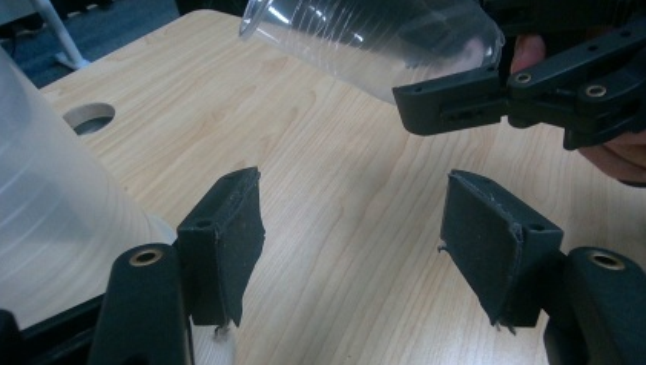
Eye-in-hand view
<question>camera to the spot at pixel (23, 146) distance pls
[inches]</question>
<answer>Estimated at 2.5 in.</answer>
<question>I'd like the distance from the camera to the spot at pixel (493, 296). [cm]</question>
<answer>The spot at pixel (493, 296) sits about 7.9 cm away.</answer>
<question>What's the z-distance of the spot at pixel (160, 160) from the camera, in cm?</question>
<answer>28.0 cm, roughly.</answer>
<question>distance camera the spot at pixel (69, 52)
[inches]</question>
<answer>54.9 in or so.</answer>
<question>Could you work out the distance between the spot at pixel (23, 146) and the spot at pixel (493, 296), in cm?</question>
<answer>Approximately 10.6 cm.</answer>
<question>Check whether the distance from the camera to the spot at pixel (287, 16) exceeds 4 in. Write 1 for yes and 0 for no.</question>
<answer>1</answer>
